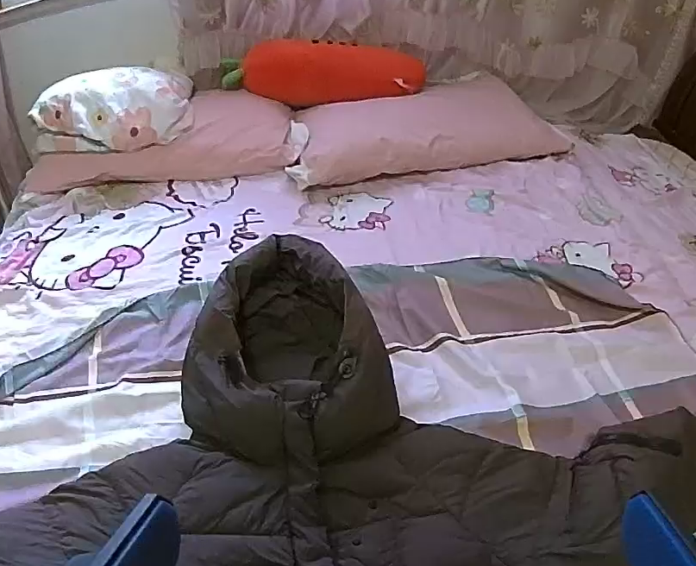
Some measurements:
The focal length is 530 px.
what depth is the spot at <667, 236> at 107 centimetres
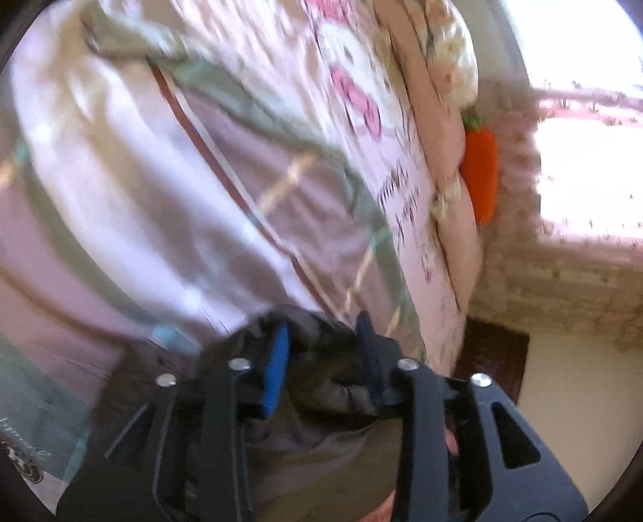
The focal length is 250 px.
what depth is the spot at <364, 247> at 40 centimetres
